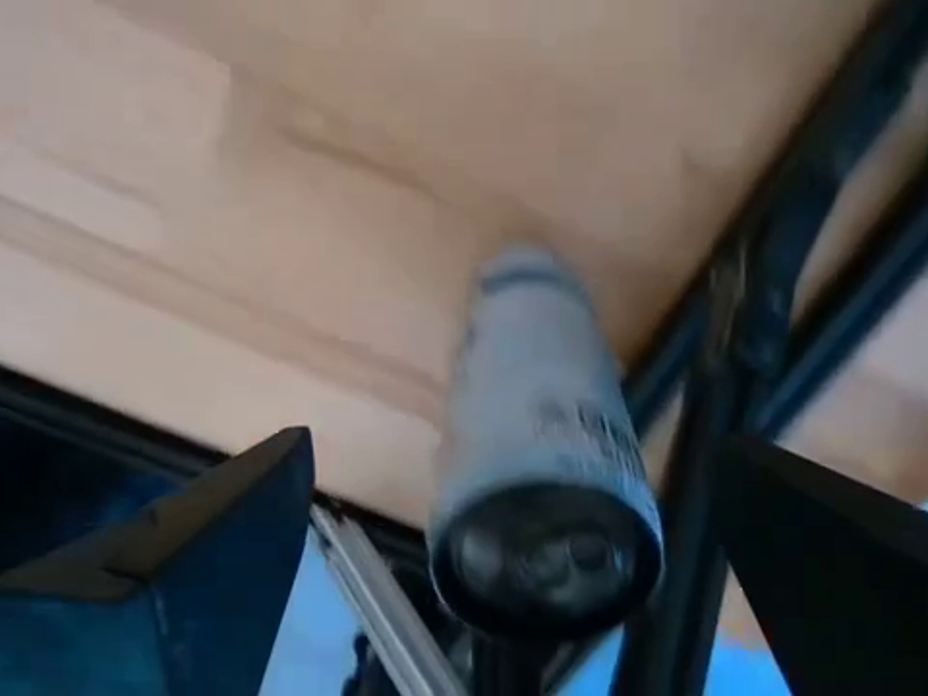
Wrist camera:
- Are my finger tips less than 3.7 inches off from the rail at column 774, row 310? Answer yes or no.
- no
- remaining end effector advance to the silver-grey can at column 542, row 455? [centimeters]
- 3 centimeters
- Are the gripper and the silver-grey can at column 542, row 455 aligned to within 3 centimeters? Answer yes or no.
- yes
